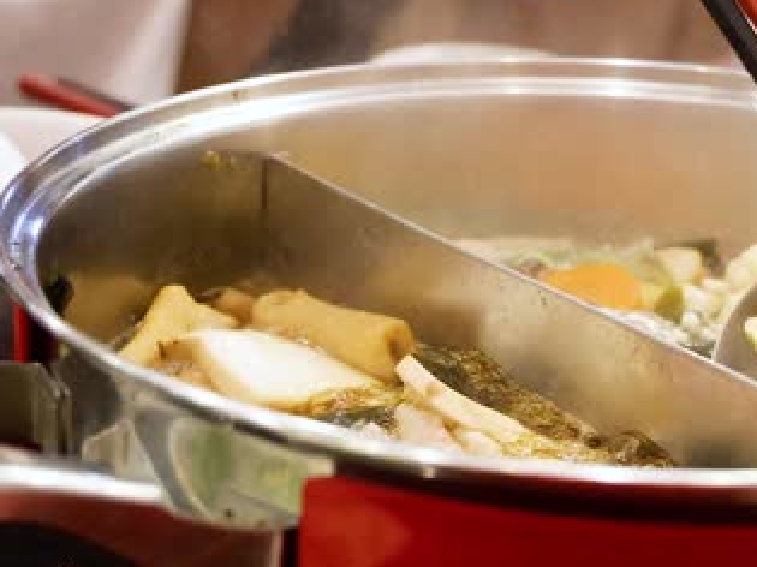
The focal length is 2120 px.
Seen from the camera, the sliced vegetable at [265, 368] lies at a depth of 617 millimetres.
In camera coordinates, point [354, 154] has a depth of 765 millimetres.
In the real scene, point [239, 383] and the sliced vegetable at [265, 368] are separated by 13 millimetres, point to point.
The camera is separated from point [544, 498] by 469 millimetres.
